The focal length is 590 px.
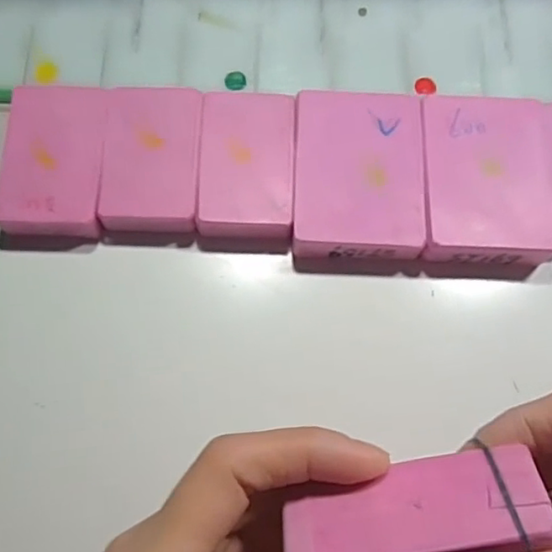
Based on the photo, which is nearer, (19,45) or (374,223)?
(374,223)

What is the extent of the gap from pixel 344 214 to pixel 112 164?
0.11 m

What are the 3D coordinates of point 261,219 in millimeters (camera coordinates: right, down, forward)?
(-7, -25, 260)

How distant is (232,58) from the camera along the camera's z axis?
0.30m

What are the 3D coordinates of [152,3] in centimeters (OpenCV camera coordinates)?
(-6.5, -14.2, 30.5)

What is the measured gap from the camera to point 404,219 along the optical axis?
26.0 cm

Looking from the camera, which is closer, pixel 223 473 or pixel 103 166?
pixel 223 473

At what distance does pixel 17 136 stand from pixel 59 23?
0.07m

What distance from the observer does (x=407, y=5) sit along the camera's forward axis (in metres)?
0.31

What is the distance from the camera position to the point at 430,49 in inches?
11.89

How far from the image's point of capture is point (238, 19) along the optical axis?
30.5cm

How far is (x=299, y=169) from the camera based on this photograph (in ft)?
0.87

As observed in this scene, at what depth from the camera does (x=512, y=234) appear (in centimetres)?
26.1

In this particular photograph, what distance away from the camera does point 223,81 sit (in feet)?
0.96

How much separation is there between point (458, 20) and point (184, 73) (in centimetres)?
14.5

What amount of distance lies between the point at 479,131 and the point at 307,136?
0.08 m

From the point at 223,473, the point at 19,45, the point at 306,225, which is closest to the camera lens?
the point at 223,473

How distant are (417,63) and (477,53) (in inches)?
1.24

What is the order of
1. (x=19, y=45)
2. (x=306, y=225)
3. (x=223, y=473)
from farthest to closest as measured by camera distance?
(x=19, y=45), (x=306, y=225), (x=223, y=473)

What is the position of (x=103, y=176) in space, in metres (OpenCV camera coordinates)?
(-0.077, -0.045, 0.262)

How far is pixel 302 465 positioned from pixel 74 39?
0.25 meters

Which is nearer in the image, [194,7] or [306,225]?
[306,225]

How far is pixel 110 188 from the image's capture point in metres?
0.26
